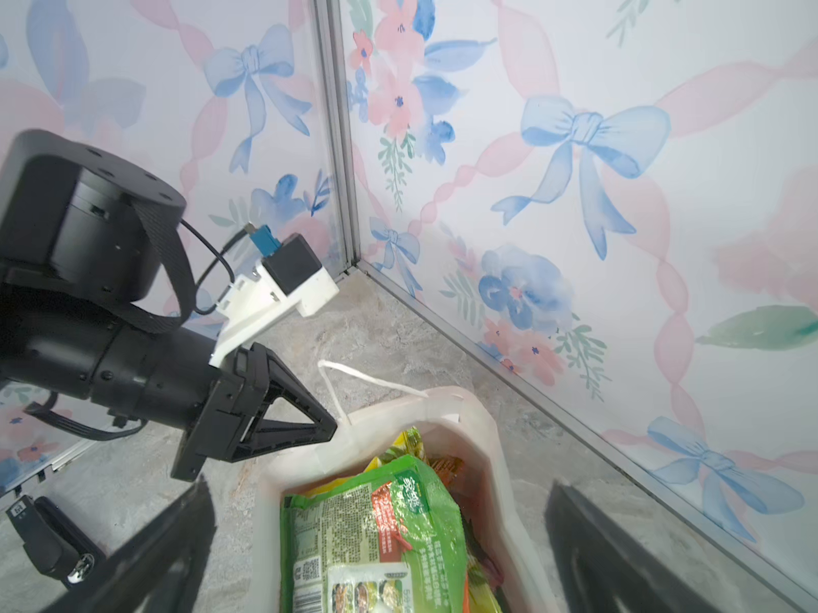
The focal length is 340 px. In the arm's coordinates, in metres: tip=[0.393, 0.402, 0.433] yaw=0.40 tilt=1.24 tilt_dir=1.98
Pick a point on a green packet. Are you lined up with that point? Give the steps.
Green packet: at (372, 537)
Where the gripper would land if lowered straight down: (381, 597)
Error right in the picture ≈ -0.007 m
Error up in the picture ≈ 0.033 m
Picture right, in the arm's axes = (cos(yaw), sin(yaw)) = (cos(0.40), sin(0.40)) = (0.921, 0.389)
Picture up, in the arm's axes = (-sin(yaw), cos(yaw)) = (-0.389, 0.921)
Move = error right × picture right + error up × picture up = -0.007 × (0.921, 0.389) + 0.033 × (-0.389, 0.921) = (-0.019, 0.028) m
New position = tip + move = (0.393, 0.402) + (-0.019, 0.028) = (0.374, 0.430) m
Length of the move = √((-0.019)² + 0.028²) = 0.034 m
Lined up (within 0.02 m)? 0.034 ≥ 0.02, so no
